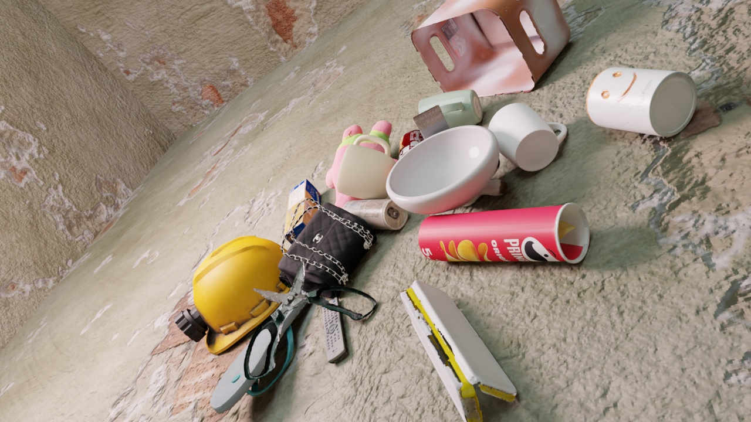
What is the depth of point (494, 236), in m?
0.663
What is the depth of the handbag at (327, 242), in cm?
91.7
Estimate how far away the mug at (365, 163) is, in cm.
100.2
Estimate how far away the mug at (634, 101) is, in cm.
70.3
